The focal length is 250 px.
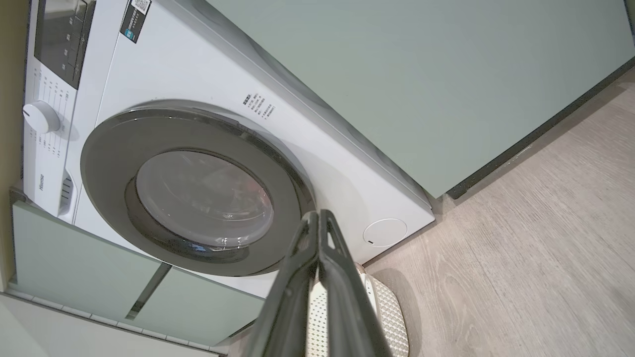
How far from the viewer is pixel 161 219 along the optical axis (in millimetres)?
584

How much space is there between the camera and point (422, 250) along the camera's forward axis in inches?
23.71

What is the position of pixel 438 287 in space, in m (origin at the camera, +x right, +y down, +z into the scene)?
(0.269, 0.240, 0.522)

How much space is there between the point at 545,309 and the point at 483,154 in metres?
0.28

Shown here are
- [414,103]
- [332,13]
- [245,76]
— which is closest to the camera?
[332,13]

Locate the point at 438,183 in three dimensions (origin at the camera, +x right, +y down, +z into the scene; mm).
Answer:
(264, 10, 519)

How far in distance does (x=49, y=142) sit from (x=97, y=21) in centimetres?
29.4

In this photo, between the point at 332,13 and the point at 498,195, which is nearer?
the point at 332,13

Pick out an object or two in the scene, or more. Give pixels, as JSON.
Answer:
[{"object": "dial", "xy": [41, 116]}]

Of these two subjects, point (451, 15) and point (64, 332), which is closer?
point (451, 15)

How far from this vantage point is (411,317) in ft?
1.75

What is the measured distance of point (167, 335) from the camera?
105.0 cm

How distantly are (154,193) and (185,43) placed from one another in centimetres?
34.8

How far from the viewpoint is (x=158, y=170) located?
496mm

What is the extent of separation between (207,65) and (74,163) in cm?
39.2

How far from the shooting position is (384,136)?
1.461 ft

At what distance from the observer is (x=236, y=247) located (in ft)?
2.10

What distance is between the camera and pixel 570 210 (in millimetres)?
406
